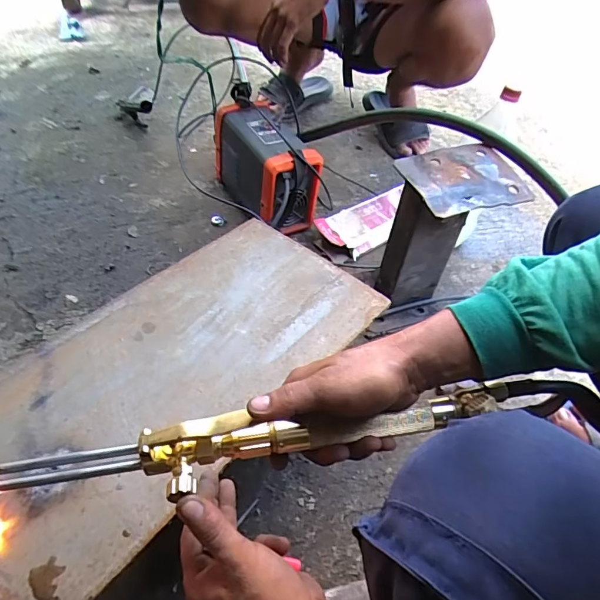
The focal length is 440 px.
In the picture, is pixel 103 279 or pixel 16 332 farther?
pixel 103 279

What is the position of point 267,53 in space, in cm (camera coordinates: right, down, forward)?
(-6.3, -48.3, 86.5)

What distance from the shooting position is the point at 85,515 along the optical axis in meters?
0.395

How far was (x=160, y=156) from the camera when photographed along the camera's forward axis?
1099 millimetres

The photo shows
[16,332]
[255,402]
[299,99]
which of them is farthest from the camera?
[299,99]

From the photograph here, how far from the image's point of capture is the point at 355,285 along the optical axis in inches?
24.11

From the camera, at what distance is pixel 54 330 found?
2.331 feet

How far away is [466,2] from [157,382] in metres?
0.769

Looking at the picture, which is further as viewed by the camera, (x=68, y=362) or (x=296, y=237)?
(x=296, y=237)

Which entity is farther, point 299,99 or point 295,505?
point 299,99

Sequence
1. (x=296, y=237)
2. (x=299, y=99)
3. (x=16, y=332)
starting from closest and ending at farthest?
(x=16, y=332) → (x=296, y=237) → (x=299, y=99)

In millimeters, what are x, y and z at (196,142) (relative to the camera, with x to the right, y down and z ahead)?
(-273, -418, 1170)

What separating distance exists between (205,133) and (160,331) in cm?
83.0

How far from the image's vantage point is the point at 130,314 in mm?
559

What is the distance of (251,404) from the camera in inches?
12.43

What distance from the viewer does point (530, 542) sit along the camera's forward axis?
0.181 meters

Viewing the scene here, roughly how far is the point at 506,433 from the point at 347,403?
0.382 ft

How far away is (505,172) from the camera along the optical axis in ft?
2.164

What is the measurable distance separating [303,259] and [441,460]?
45.2 centimetres

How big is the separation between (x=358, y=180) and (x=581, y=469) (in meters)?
0.954

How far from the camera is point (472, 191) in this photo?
2.038 feet

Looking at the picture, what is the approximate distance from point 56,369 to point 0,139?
3.078ft

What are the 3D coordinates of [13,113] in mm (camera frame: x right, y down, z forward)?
(-801, -520, 1234)
